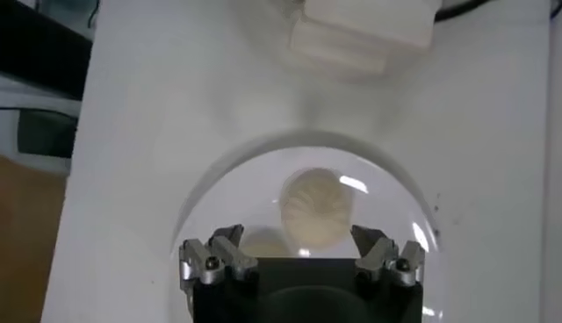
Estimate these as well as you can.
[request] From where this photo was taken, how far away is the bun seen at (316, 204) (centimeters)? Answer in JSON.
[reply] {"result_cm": 34}
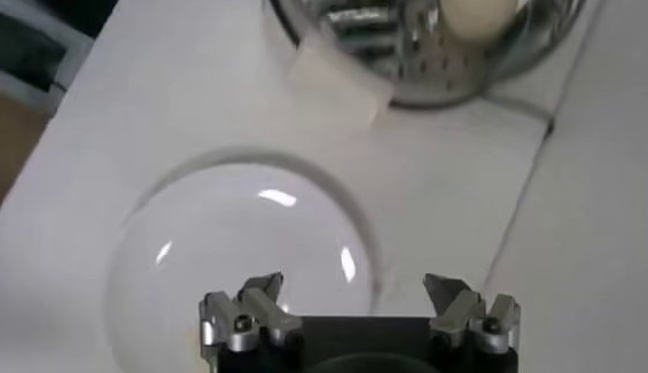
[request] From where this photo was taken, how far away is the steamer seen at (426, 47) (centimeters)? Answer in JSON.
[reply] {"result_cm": 37}
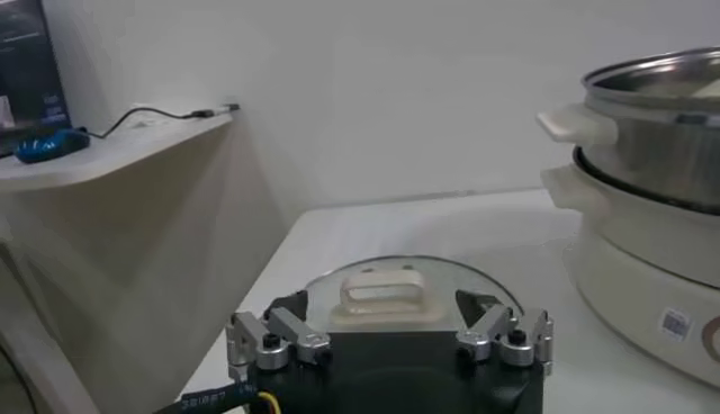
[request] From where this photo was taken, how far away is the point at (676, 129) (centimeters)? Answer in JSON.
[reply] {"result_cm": 23}
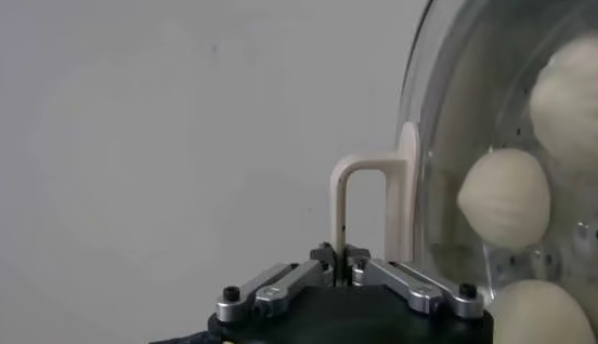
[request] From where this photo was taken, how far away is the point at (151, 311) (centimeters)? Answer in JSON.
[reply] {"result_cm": 59}
